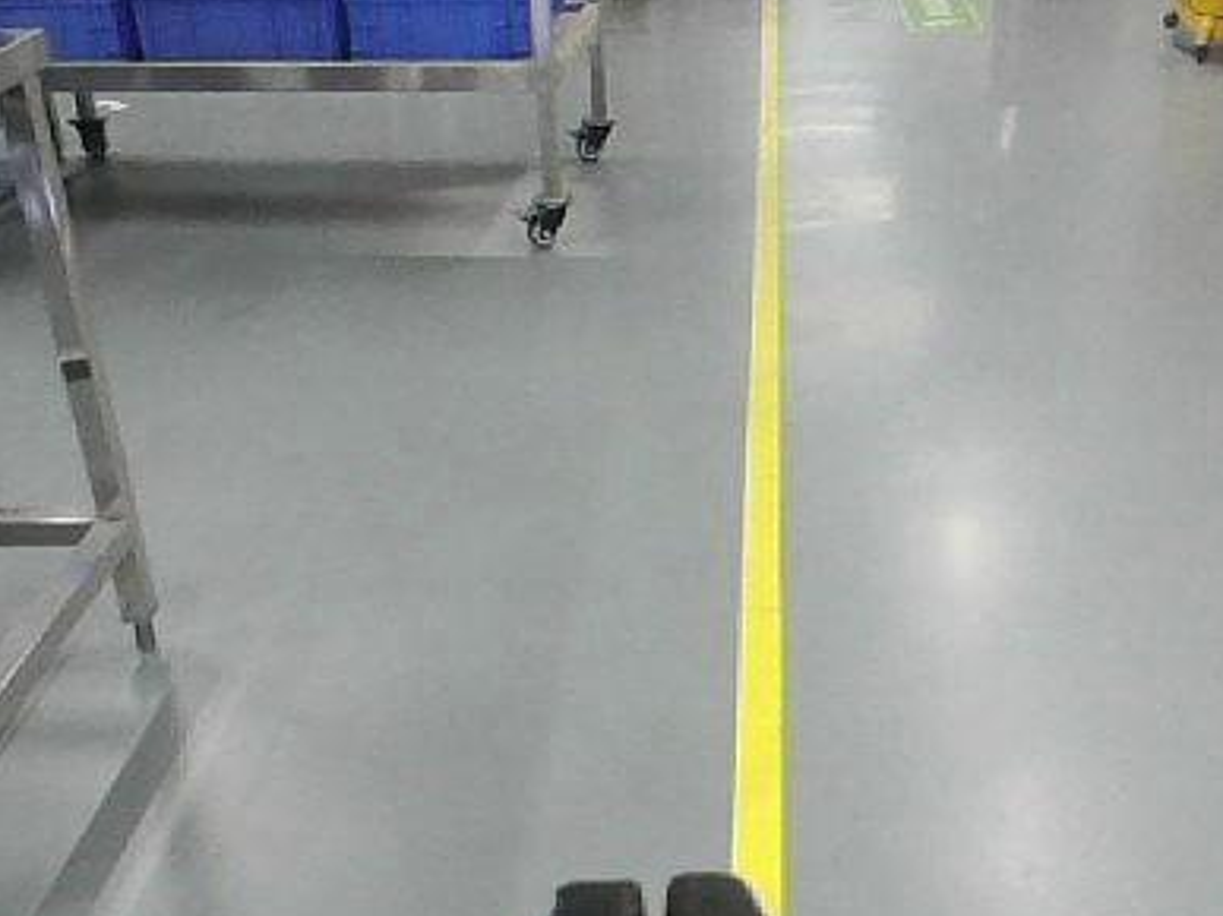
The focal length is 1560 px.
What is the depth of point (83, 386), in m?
1.866
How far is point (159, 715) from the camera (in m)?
1.931
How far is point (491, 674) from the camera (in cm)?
198.6
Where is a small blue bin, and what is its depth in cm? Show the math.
Position in the image: (260, 7)
Edge pixels: (131, 6), (339, 6)
Span in pixels = 339 − 131 = 208 px
True span ≈ 47.2 cm
Distance from the camera = focal length × true span ÷ span in pixels = 1560 × 47.2 ÷ 208 = 354.0 cm
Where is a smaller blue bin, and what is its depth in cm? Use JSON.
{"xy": [86, 14], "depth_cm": 346.7}
